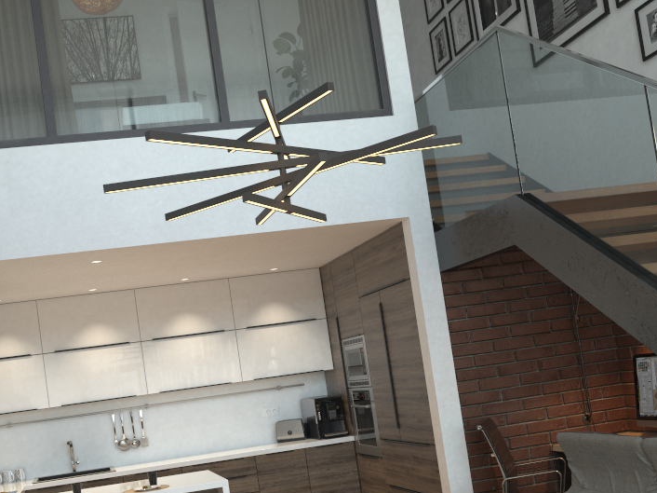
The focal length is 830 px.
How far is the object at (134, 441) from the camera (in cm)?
751.4
